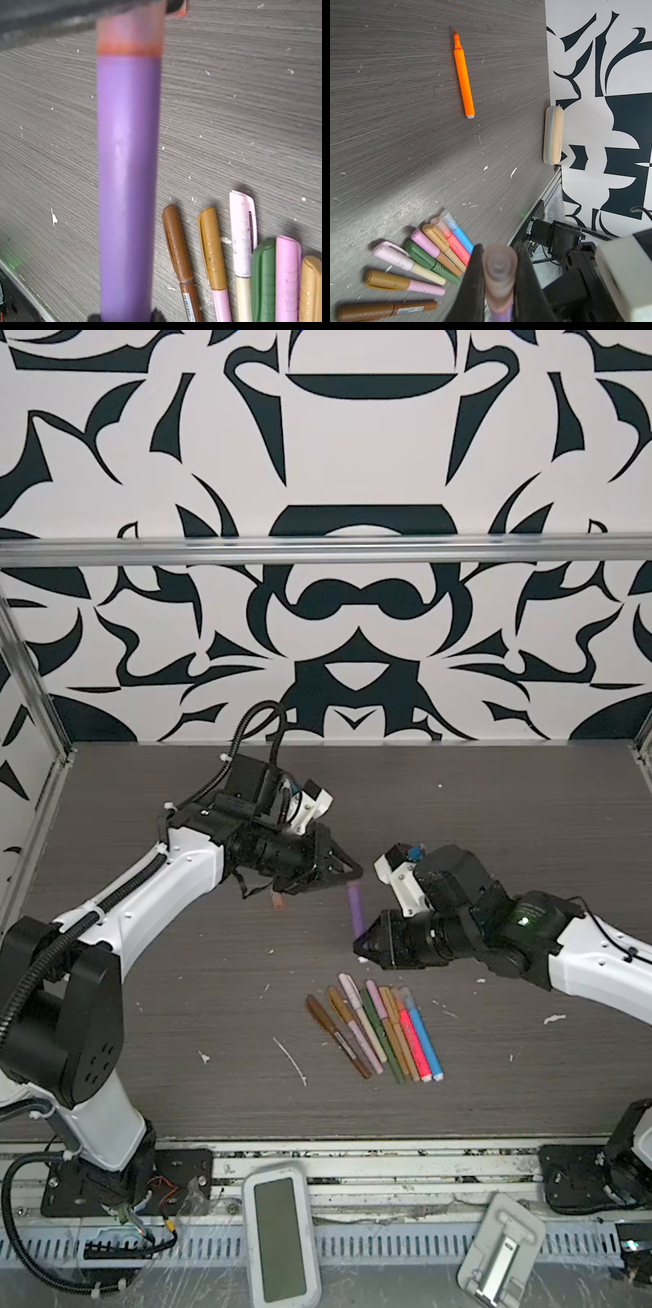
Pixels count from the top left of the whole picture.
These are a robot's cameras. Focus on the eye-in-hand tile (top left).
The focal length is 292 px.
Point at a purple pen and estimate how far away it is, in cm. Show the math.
Location: (127, 169)
Edge pixels: (98, 198), (155, 201)
Size in the image = √((155 − 98)² + (201 − 198)²) = 57 px
Real size ≈ 1.4 cm
Distance = focal length × real size / size in the image = 292 × 1.4 / 57 = 7.2 cm
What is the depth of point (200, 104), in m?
0.245
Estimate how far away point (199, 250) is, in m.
0.242
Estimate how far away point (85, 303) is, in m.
0.320
